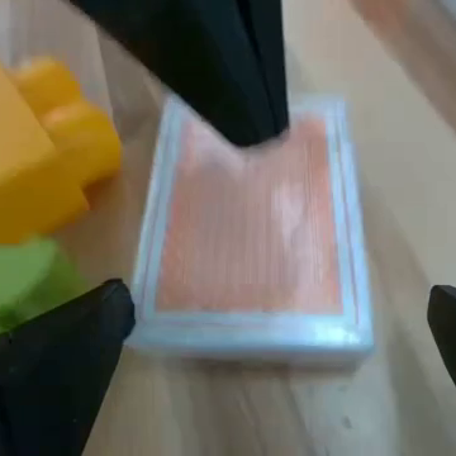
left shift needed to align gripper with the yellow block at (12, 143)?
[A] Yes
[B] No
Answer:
[A] Yes
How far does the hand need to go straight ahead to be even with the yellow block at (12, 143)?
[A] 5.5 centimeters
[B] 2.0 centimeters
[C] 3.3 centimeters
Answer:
[C] 3.3 centimeters
